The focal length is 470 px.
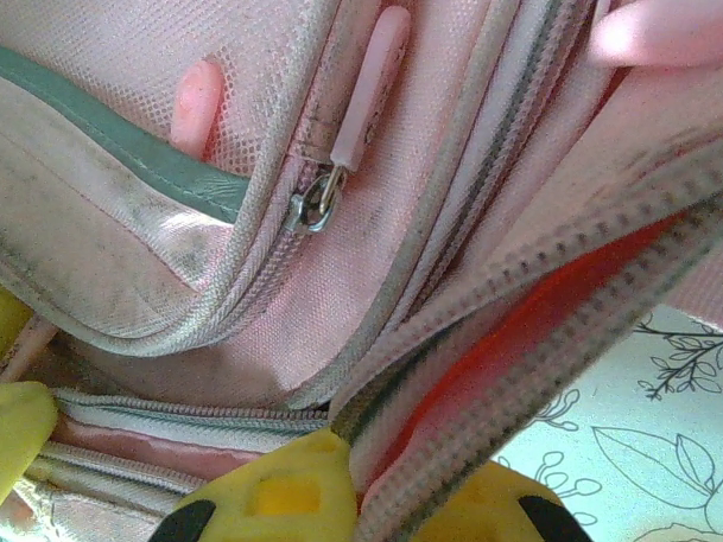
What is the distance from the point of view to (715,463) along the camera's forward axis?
102mm

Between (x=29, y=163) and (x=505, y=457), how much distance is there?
0.16 meters

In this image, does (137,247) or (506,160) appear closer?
(506,160)

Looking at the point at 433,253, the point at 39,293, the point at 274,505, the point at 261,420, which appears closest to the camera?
the point at 274,505

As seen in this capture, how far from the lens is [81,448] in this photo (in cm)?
12.8

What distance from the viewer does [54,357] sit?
0.15 m

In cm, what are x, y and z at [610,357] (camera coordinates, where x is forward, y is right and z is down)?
(11.1, 6.0, 2.1)

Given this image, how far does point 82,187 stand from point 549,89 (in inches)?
4.72

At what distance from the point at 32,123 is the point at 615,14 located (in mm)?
148

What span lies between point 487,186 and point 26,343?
145mm

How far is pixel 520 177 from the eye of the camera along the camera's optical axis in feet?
0.27

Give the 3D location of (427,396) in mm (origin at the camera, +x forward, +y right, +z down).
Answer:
(72, 10, 20)

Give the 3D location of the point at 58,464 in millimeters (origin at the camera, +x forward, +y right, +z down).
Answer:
(127, -84, 54)

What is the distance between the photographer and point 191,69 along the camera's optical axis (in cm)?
10.5

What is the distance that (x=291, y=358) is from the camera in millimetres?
108

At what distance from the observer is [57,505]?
123 mm

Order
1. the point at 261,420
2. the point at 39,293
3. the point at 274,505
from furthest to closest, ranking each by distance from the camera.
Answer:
1. the point at 39,293
2. the point at 261,420
3. the point at 274,505

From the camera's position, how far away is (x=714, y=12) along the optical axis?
6.1cm

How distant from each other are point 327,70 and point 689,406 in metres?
0.11

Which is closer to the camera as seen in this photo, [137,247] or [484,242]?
[484,242]

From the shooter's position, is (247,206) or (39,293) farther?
(39,293)

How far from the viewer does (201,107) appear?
0.10 m
